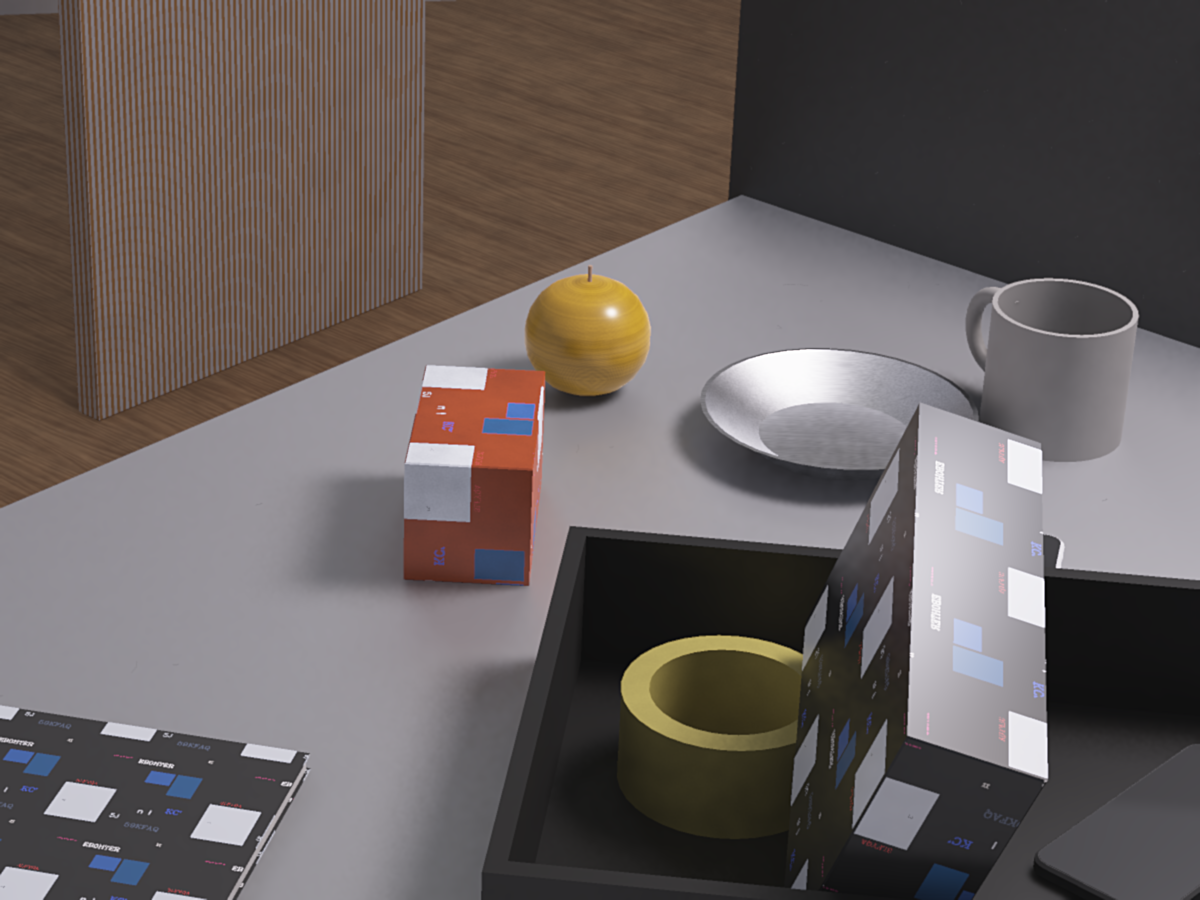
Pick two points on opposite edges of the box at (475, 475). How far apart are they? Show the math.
Real size ≈ 7.6 cm
Endpoints: (404, 472), (541, 478)
Size in the image = sqrt((541 - 404)^2 + (478 - 472)^2) = 137 px
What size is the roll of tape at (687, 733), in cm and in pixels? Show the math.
Real size ≈ 8.5 cm
Endpoints: (619, 728), (795, 742)
Size in the image = sqrt((795 - 619)^2 + (742 - 728)^2) = 177 px
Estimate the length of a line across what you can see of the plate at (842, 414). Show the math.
Real size ≈ 16.2 cm
Endpoints: (705, 414), (977, 414)
Size in the image = 977 - 705 = 272 px
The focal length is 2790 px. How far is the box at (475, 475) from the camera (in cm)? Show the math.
Distance from the camera = focal length * real size / size in the image = 2790 * 7.6 / 137 = 154.8 cm
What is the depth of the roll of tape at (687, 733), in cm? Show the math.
Distance from the camera = focal length * real size / size in the image = 2790 * 8.5 / 177 = 134.0 cm
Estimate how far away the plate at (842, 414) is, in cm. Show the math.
Distance from the camera = focal length * real size / size in the image = 2790 * 16.2 / 272 = 166.2 cm
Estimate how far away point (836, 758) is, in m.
1.181
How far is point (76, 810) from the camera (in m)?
1.271
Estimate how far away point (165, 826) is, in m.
1.263
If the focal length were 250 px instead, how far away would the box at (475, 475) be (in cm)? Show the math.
Distance from the camera = focal length * real size / size in the image = 250 * 7.6 / 137 = 13.9 cm
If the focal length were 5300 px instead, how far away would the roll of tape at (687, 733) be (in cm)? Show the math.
Distance from the camera = focal length * real size / size in the image = 5300 * 8.5 / 177 = 254.5 cm
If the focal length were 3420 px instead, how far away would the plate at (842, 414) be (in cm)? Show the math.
Distance from the camera = focal length * real size / size in the image = 3420 * 16.2 / 272 = 203.7 cm
